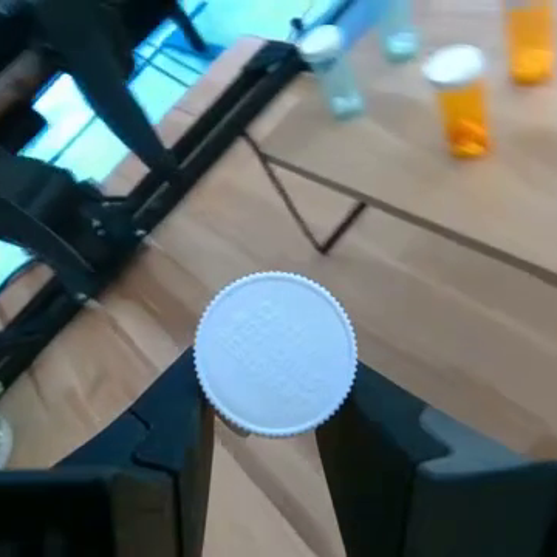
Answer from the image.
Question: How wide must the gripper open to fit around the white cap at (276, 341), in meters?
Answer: 0.025 m.

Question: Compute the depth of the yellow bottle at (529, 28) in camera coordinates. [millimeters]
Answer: 273 mm.

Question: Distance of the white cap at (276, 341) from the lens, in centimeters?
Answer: 7.9 cm.

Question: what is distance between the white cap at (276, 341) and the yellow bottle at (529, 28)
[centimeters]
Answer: 29.3 cm.

